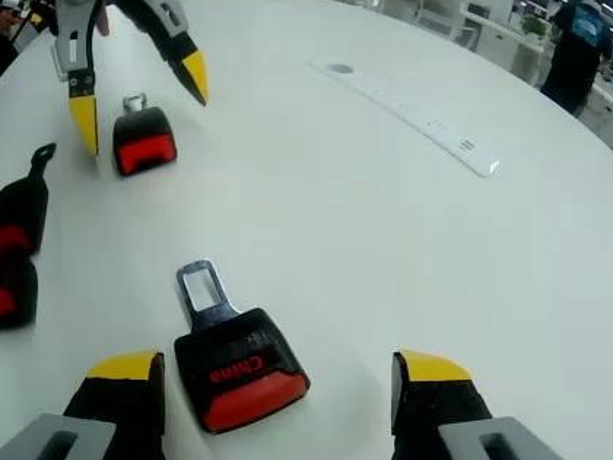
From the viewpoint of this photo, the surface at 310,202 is 222 mm away.
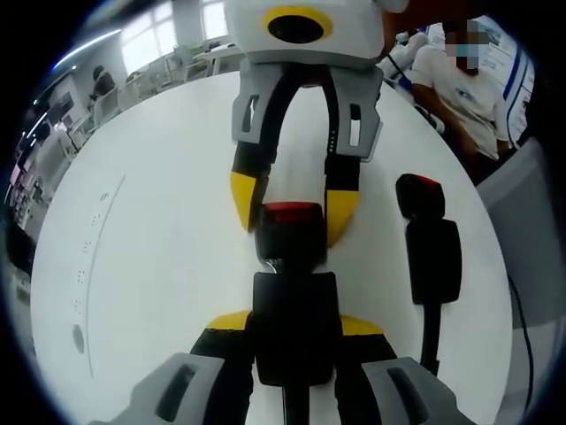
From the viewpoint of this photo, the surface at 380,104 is 297 mm away.
